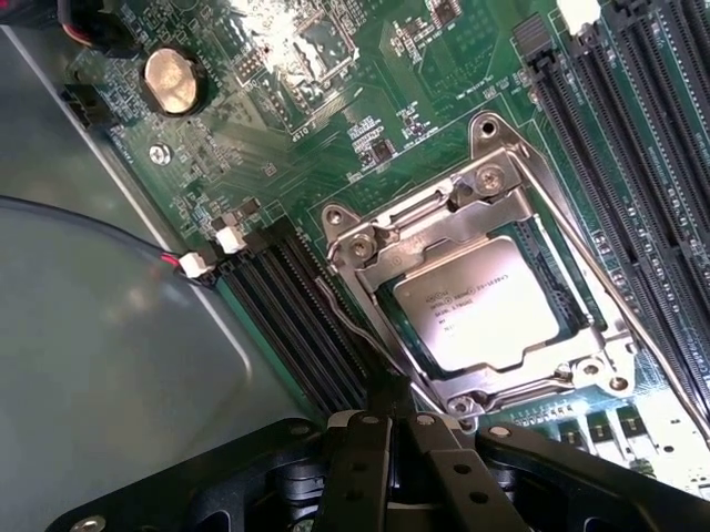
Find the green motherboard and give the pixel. column 333, row 100
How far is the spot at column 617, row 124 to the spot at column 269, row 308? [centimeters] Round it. 13cm
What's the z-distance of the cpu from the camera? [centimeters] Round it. 14cm
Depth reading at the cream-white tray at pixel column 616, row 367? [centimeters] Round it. not visible
